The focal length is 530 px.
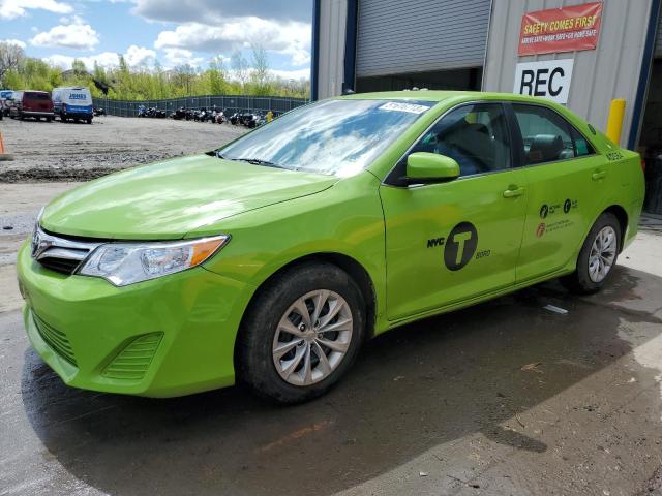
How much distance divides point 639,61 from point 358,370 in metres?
7.31

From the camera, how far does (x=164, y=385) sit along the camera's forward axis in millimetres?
2287

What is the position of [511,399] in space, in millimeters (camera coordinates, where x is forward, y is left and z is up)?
(2916, -986, -828)

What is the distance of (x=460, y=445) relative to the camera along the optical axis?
2.49 m

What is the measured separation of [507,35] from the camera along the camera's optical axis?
969 centimetres

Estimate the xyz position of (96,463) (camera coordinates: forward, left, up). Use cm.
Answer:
(229, 101, -93)

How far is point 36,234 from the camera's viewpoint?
8.98 feet

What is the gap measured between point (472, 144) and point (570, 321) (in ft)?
5.37

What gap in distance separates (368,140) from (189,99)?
55807 millimetres

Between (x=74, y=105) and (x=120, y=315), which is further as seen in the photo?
(x=74, y=105)

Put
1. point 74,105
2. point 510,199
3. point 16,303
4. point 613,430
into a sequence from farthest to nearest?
point 74,105, point 16,303, point 510,199, point 613,430

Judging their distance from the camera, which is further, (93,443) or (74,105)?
(74,105)

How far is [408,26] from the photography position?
1219cm

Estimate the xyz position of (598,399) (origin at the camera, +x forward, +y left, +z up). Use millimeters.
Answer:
(2959, -1482, -840)

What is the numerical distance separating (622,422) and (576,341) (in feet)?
3.34

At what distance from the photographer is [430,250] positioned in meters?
3.05

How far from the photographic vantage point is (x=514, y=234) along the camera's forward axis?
3.54 meters

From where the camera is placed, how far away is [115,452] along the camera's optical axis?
7.79ft

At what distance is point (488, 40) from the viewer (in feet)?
33.0

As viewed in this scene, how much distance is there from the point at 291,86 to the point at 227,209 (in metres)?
81.0

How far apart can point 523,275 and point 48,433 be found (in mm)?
3042

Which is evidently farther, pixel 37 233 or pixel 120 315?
pixel 37 233

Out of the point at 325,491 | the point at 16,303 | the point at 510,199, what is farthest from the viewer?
the point at 16,303
